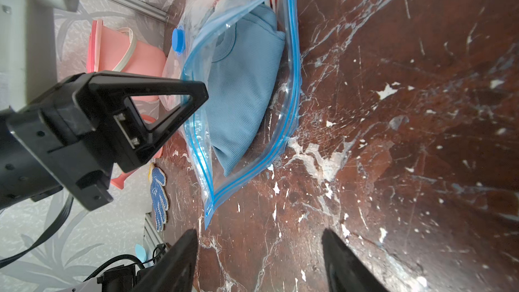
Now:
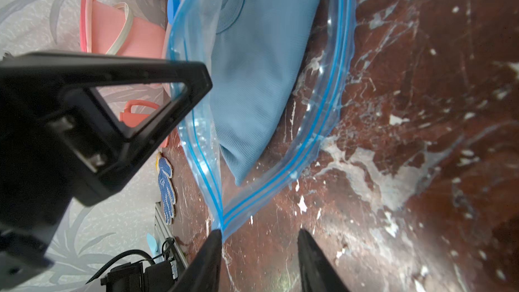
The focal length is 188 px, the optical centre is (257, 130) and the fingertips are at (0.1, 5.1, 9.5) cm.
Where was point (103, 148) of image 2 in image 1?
[137, 134]
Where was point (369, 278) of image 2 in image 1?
[317, 230]
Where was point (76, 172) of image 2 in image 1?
[123, 148]
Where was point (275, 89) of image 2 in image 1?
[256, 103]
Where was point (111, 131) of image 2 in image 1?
[141, 125]
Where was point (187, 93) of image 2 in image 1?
[192, 102]
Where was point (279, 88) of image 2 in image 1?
[258, 103]
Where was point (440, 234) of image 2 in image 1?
[352, 191]
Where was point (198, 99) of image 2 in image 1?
[199, 106]
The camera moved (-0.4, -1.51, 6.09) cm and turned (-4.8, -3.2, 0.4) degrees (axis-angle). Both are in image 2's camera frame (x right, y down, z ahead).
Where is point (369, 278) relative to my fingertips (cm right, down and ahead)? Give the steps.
In image 1: (317, 230)
Lens distortion: small
With the camera's turn undone = (317, 230) rotated by (4.8, 3.2, -0.4) degrees = (327, 212)
Disparity in y = 212 - 278 = -66 px
Pixels from centre = 212 - 130 = 82 px
Depth = (focal length × move down - pixels from centre × move ahead) / disparity = (188 × (-1.51) - 82 × 6.09) / (-66) = (-283.88 - 499.38) / (-66) = -783.26 / (-66) = 11.9 cm
Right of the camera ≈ 7.1 cm
Down from the camera ≈ 8.7 cm
From the fingertips = (right, down, depth) - fingertips = (7.1, 8.7, 11.9) - (0.1, 5.1, 9.5) = (7.0, 3.6, 2.4) cm
Between the fingers? no
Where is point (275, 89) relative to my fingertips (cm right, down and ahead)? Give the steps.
In image 1: (256, 103)
Lens distortion: small
With the camera's turn undone = (256, 103) rotated by (4.8, 3.2, -0.4) degrees = (266, 87)
Disparity in x = 266 - 275 = -9 px, too small to triangulate
Depth ≈ 16.6 cm
Right of the camera ≈ 1.6 cm
Down from the camera ≈ -3.4 cm
From the fingertips = (right, down, depth) - fingertips = (1.6, -3.4, 16.6) - (0.1, 5.1, 9.5) = (1.5, -8.5, 7.1) cm
Between the fingers? no
